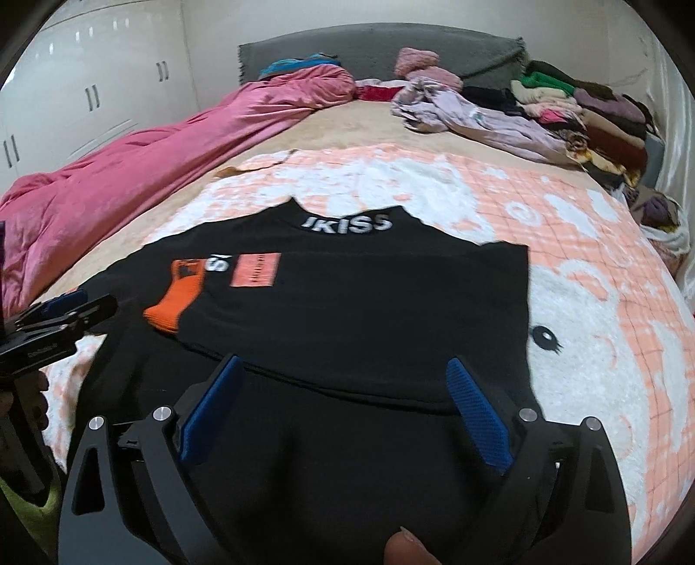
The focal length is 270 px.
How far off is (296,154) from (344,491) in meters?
0.619

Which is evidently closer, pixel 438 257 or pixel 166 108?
pixel 438 257

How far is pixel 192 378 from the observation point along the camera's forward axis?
17.8cm

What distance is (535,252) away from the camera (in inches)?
10.31

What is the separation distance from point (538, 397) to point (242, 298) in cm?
26.0

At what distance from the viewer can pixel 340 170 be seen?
451 millimetres

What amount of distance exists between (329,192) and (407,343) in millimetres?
281

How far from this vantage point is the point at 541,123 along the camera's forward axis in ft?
3.135

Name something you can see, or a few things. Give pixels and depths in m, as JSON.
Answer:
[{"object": "sweater", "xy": [369, 304], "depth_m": 0.213}]

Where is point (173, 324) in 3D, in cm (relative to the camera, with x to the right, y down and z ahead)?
(-15.4, 3.5, 20.2)

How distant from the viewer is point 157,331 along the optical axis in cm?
20.9

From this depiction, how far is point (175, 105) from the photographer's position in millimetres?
1741

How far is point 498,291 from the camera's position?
0.203 metres

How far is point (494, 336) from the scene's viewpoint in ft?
0.581

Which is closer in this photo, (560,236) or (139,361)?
(139,361)

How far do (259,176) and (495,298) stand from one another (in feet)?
1.499

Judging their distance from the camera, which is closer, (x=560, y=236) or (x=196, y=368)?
(x=196, y=368)

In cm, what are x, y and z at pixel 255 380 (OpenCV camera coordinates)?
(-6.5, 6.8, 17.7)
